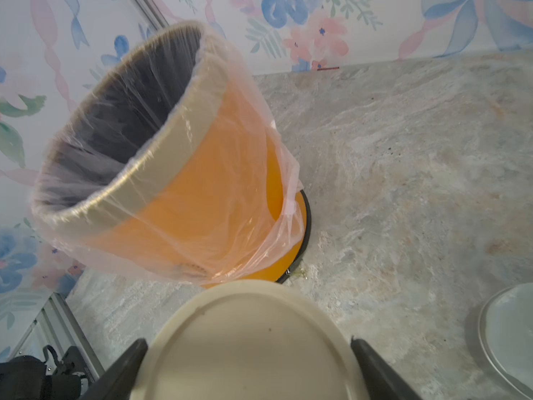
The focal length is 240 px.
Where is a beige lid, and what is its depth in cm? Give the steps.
Position in the image: (250, 362)
Edge pixels: (146, 355), (353, 355)
Apparent span = 353 − 146 = 207 px
True span ≈ 7.4 cm
Distance = focal length × true span / apparent span = 240 × 7.4 / 207 = 8.6 cm
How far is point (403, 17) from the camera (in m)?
0.403
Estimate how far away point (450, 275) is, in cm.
27.1
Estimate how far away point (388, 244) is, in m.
0.315
